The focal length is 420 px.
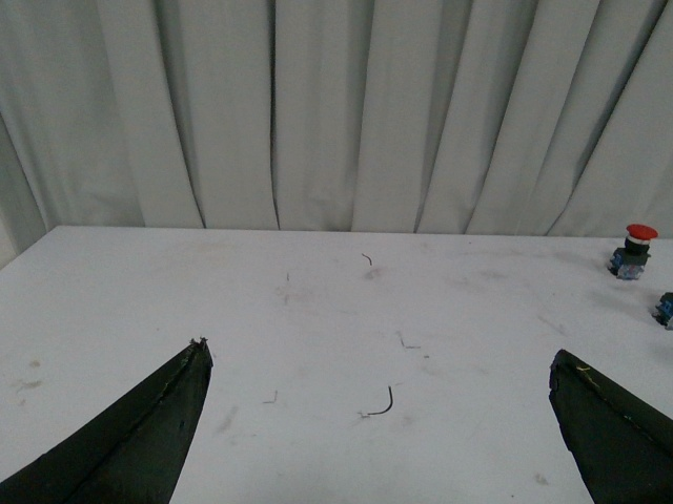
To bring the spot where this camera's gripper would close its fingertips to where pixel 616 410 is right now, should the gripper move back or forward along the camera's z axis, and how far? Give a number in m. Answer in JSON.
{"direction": "back", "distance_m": 0.023}

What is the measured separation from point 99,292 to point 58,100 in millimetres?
264

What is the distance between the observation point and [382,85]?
1.777 ft

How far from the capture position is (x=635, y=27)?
20.10 inches

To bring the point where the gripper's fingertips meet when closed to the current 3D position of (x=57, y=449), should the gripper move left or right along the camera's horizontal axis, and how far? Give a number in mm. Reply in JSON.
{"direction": "left", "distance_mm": 52}

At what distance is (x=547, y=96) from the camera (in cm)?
54.8

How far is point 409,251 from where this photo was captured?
0.66 m

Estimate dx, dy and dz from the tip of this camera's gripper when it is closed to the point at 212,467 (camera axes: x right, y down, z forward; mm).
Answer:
(-110, 150, 237)

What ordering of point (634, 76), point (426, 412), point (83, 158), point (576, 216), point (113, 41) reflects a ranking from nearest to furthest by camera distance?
point (426, 412) → point (113, 41) → point (634, 76) → point (83, 158) → point (576, 216)

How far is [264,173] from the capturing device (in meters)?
0.62

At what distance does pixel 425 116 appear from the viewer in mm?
568

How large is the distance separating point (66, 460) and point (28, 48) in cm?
63.7

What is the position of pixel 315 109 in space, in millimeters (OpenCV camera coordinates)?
(-28, -199, 564)

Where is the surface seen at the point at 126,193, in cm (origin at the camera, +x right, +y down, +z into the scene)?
(-32.9, -10.0, 65.2)

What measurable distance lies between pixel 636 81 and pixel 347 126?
38.9 cm

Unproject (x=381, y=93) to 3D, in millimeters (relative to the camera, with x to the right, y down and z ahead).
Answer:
(58, -214, 547)

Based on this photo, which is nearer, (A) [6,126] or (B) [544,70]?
(B) [544,70]

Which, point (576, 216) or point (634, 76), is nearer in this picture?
point (634, 76)

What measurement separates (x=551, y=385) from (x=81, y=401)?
42.3 cm

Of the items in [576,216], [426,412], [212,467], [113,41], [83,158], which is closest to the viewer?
[212,467]

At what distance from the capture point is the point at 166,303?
520 millimetres

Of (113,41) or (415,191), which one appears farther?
(415,191)

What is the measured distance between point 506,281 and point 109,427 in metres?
0.59

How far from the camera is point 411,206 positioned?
662 millimetres

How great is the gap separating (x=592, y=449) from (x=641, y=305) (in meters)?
0.59

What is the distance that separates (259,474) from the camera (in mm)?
336

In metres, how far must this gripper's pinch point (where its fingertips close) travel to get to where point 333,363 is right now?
0.35
